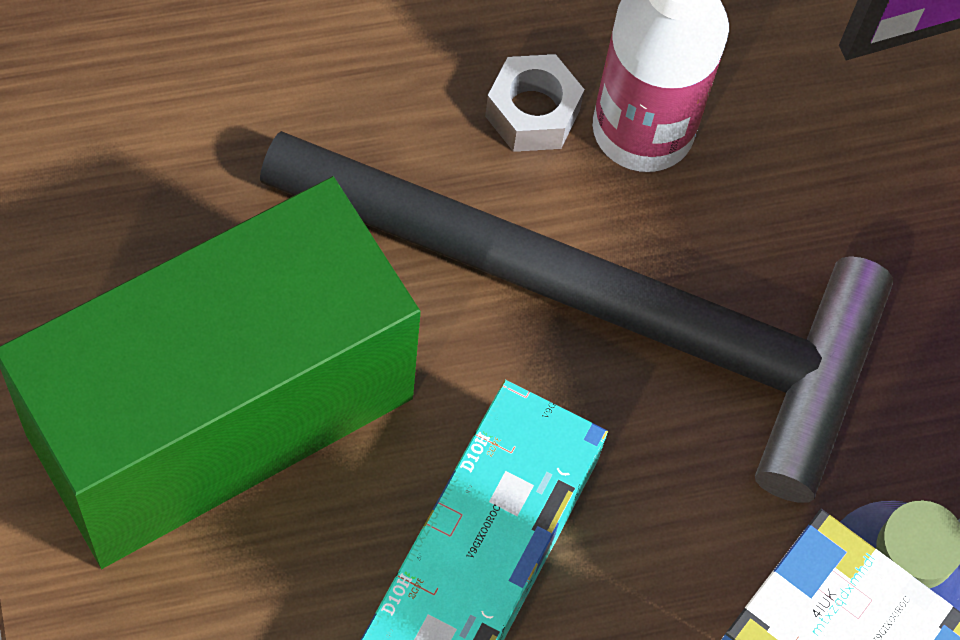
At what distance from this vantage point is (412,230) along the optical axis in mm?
953

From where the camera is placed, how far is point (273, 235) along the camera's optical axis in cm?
86.0

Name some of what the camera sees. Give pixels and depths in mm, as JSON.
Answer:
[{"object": "nut", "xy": [541, 80], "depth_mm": 996}, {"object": "box", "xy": [215, 369], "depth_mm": 836}]

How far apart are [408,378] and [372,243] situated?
3.05 inches

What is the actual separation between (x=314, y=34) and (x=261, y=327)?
8.49 inches

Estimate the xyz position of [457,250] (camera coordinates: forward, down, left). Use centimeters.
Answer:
(95.1, -3.1, 1.0)

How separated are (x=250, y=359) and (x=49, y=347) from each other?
0.078 metres

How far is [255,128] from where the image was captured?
0.990 metres

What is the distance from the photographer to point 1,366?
0.838m

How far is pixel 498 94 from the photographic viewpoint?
0.981 meters

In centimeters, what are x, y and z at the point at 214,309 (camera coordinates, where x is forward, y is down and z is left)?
(84.6, -0.4, 10.4)

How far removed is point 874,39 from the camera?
3.028 ft

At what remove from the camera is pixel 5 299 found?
0.949 meters

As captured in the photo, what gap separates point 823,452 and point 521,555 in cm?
14.2

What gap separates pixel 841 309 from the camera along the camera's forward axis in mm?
944

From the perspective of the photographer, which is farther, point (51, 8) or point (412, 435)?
point (51, 8)
